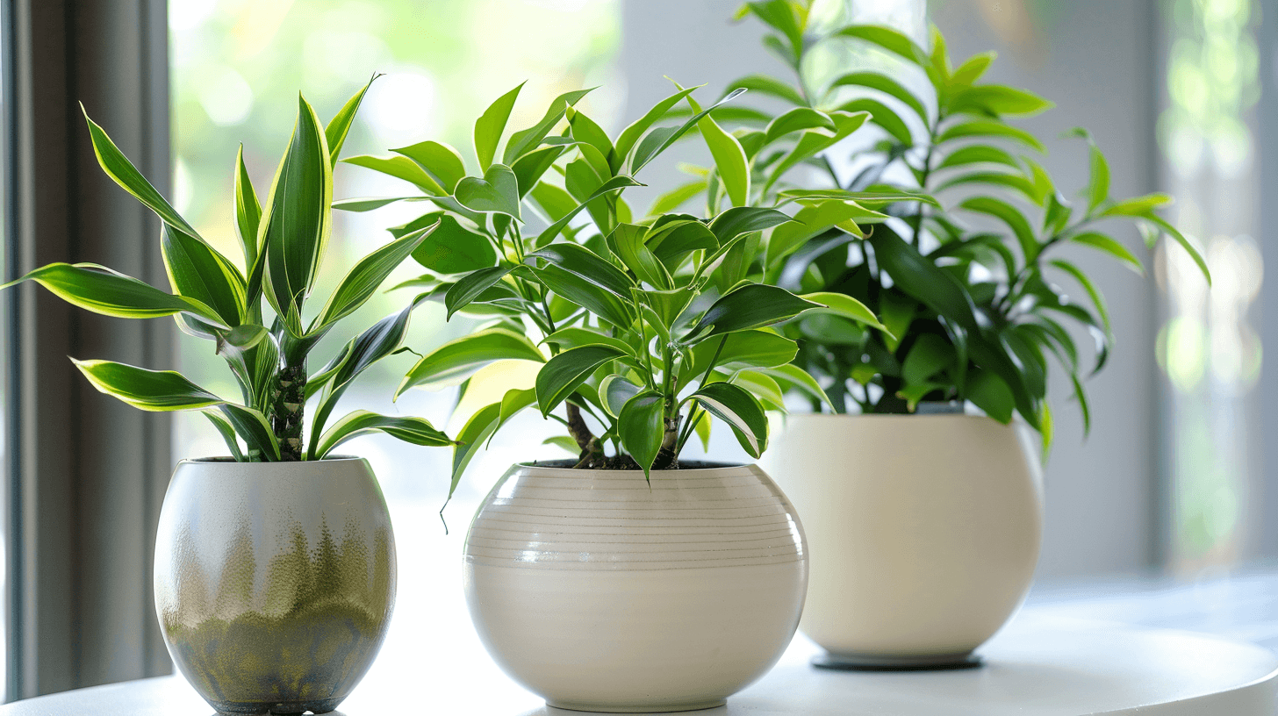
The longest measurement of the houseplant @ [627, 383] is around 35.5 centimetres.
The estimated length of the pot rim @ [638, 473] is 15.0 centimetres.
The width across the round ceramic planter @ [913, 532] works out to 16.8 centimetres.
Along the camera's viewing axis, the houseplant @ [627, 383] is 95.8 centimetres out.
